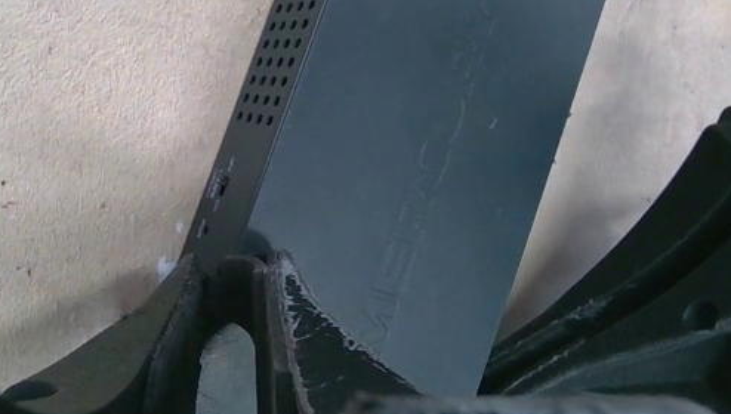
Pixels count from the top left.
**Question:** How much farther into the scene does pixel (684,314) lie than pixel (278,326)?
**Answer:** 9.4cm

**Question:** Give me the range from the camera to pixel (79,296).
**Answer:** 14.7cm

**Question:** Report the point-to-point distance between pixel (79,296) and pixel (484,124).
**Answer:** 11.8cm

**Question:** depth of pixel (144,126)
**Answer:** 14.9cm

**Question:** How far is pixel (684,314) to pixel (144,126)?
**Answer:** 15.6cm

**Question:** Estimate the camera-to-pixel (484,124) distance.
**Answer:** 18.5cm

